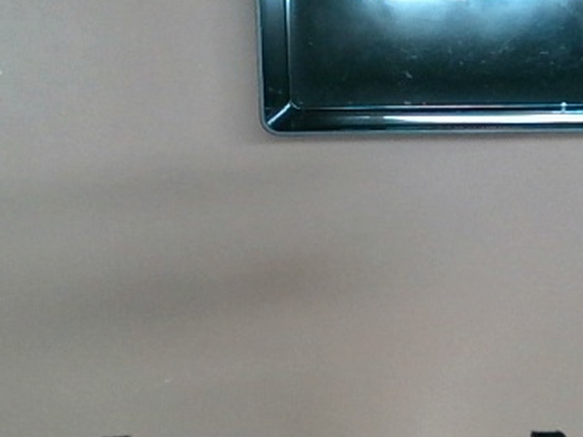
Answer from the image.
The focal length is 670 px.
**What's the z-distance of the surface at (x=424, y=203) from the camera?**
The surface at (x=424, y=203) sits about 60.4 centimeters away.

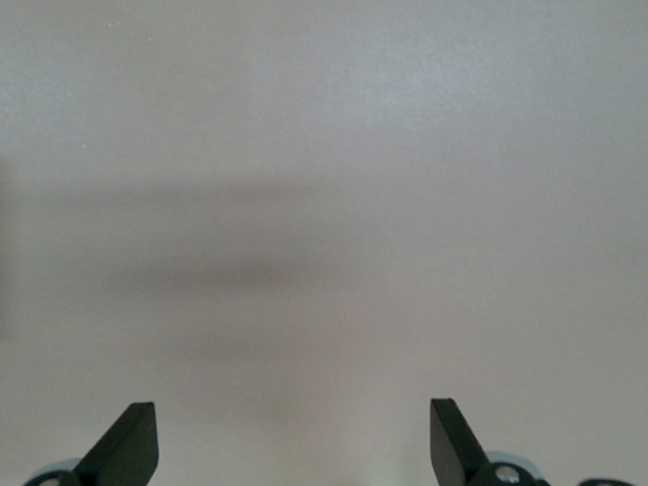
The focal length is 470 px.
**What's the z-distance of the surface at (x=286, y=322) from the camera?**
The surface at (x=286, y=322) sits about 61.5 centimeters away.

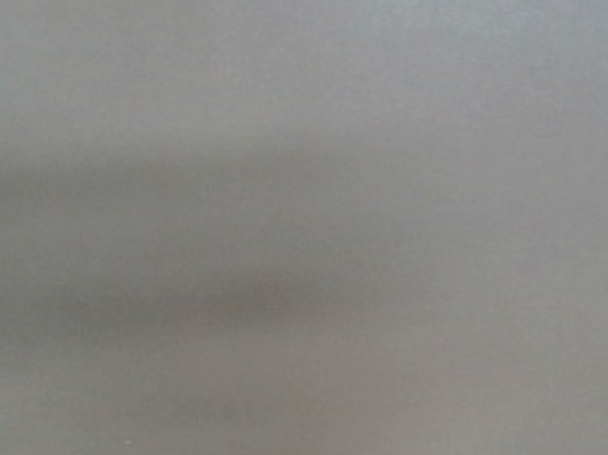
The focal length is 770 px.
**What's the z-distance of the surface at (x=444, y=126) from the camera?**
The surface at (x=444, y=126) sits about 56.7 centimeters away.

